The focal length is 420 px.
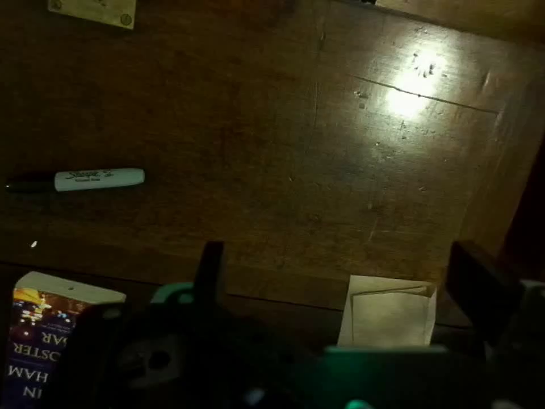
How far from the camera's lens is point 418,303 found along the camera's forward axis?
518 mm

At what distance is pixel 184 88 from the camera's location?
407 millimetres

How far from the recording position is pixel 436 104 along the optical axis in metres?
0.430

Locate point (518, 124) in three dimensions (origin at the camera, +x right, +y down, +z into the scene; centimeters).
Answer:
(25.7, -8.4, 44.4)

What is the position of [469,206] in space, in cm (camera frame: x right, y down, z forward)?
(22.2, 0.2, 47.6)

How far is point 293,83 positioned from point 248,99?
1.85 inches

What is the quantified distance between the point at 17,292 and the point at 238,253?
0.235 metres

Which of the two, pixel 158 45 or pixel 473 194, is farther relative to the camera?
pixel 473 194

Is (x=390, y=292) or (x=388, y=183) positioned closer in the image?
(x=388, y=183)

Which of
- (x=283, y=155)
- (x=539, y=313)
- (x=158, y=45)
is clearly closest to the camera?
(x=539, y=313)

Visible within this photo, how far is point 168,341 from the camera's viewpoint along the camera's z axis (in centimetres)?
11.2

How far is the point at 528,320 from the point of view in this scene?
0.327 feet

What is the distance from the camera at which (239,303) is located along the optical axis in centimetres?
50.2

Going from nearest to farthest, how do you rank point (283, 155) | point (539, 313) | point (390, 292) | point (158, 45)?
point (539, 313) → point (158, 45) → point (283, 155) → point (390, 292)

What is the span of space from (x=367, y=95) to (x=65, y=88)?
0.297 m

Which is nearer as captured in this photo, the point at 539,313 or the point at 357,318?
the point at 539,313

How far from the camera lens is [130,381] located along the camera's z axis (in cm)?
10.8

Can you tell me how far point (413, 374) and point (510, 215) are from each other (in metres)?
0.464

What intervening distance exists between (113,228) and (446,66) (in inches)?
15.19

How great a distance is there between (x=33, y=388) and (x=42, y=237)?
187mm

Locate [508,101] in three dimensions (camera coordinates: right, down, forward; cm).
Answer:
(24.1, -10.6, 43.4)

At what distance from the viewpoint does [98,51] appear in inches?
15.33

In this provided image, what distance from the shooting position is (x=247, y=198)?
0.454 meters
